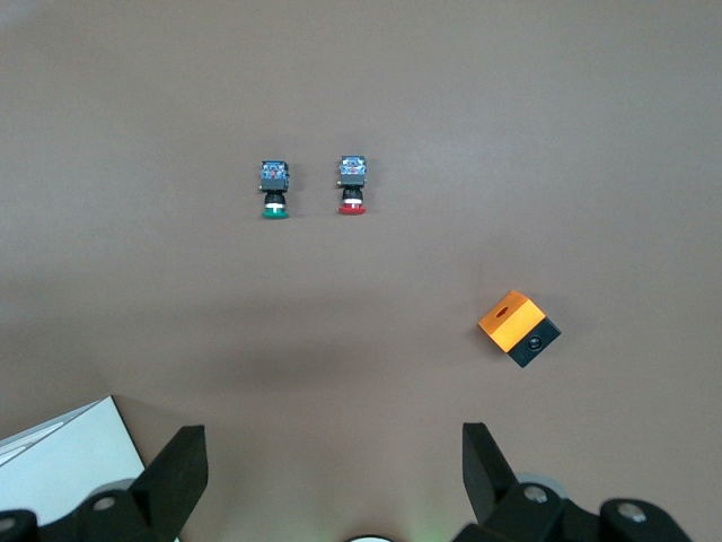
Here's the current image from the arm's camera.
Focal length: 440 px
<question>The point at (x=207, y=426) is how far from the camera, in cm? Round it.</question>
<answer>69 centimetres</answer>
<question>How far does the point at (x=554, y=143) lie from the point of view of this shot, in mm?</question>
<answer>618 millimetres</answer>
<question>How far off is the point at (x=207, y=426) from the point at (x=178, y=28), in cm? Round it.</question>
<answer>60 centimetres</answer>
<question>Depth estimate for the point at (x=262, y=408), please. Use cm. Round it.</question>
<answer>69 centimetres</answer>
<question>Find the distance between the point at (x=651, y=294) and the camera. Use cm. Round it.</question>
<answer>64 centimetres</answer>
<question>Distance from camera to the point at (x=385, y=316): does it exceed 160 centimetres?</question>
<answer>no</answer>
